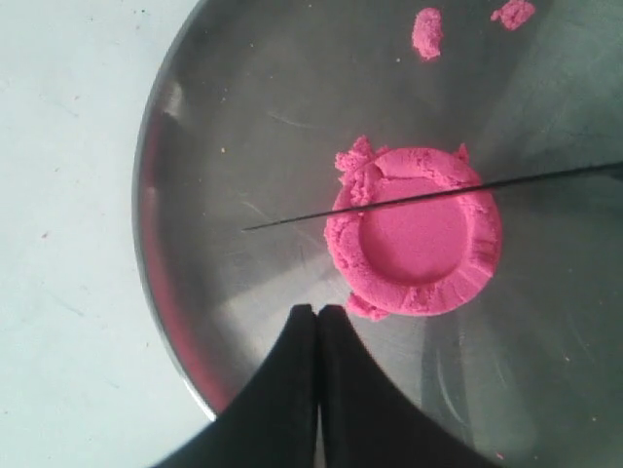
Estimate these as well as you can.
Prompt: Find a black knife. Give the pixel, then the depth in millimetres.
Response: (427,195), 176 mm

Prompt: distance camera the pink dough at (416,232)
In millimetres, please.
Response: 176

Prompt: The steel plate at (195,195) closer than point (330,313)? Yes or no?
Response: No

